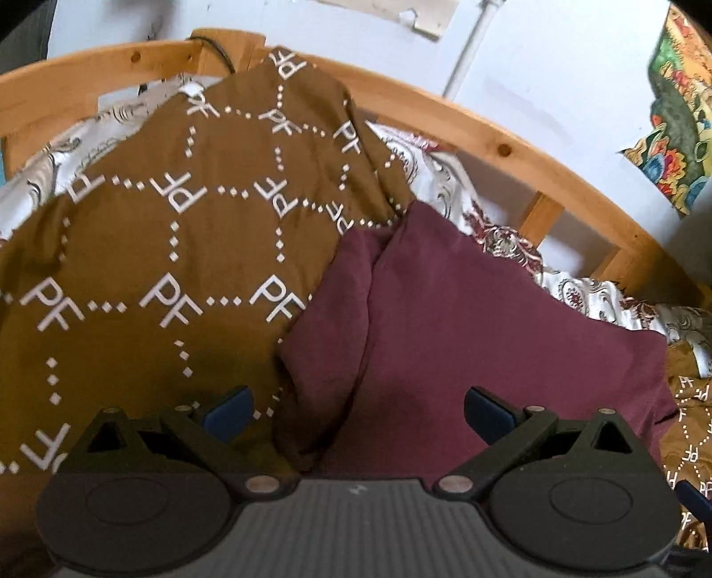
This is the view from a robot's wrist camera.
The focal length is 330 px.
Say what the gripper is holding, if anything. Nothing visible.
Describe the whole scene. A plain maroon cloth and a brown cloth with white letter patterns are spread in front of a curved wooden rail, with white paisley-patterned fabric behind them. A pale wall is in the background, with a colorful floral piece at the upper right. The dark gripper is at the bottom of the view.
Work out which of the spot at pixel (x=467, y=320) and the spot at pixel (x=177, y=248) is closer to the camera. spot at pixel (x=177, y=248)
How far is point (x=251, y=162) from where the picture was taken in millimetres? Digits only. 200
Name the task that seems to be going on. Possibly handling or folding cloth.
